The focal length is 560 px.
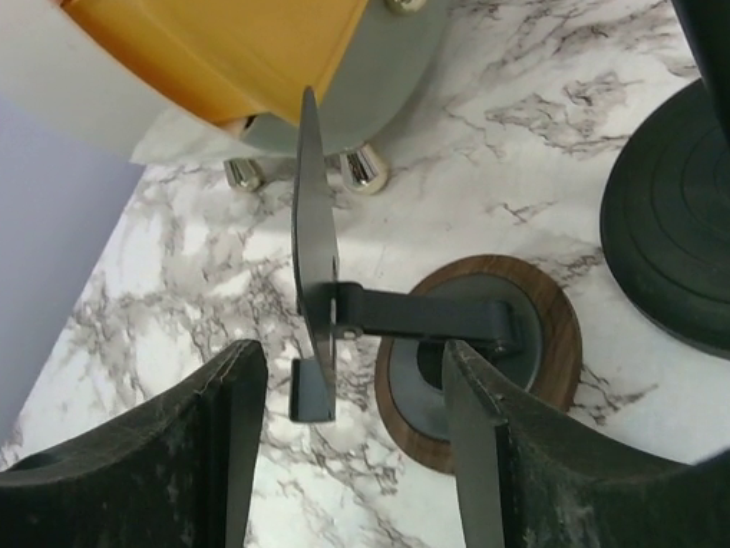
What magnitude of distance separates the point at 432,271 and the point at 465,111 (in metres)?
0.095

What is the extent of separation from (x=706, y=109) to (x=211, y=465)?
19.6cm

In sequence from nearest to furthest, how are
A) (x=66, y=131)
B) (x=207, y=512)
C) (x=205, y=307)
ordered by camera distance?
(x=207, y=512) → (x=66, y=131) → (x=205, y=307)

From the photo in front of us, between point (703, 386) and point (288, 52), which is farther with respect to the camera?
point (288, 52)

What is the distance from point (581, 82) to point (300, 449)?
0.221m

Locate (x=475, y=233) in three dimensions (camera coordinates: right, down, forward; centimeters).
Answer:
(5.2, -1.9, 26.4)

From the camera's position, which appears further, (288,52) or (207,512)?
(288,52)

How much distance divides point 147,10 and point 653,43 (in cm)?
20.7

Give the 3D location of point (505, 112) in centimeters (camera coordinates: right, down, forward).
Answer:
(7.1, -8.1, 28.4)

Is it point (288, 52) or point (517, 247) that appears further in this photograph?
point (517, 247)

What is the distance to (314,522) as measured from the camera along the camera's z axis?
9.94 inches

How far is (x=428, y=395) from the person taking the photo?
231 millimetres

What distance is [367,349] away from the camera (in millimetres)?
277

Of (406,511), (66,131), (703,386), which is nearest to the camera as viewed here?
(703,386)

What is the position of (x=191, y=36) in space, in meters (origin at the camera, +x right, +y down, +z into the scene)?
(-0.055, -0.076, 0.180)

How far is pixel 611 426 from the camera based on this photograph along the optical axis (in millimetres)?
190

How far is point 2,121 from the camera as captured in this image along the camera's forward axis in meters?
0.529

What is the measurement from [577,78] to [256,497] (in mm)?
258

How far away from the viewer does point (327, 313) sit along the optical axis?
0.182m

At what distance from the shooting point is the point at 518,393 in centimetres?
10.3

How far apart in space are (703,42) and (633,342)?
4.06 inches

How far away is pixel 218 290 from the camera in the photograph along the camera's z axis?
387 millimetres

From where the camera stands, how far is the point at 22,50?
0.789 ft
